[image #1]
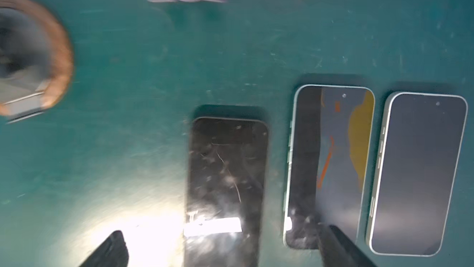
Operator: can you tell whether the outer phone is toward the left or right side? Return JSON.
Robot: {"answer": "right"}
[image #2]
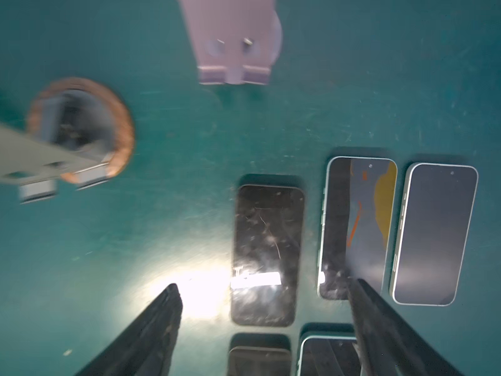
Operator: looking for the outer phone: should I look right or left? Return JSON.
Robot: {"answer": "right"}
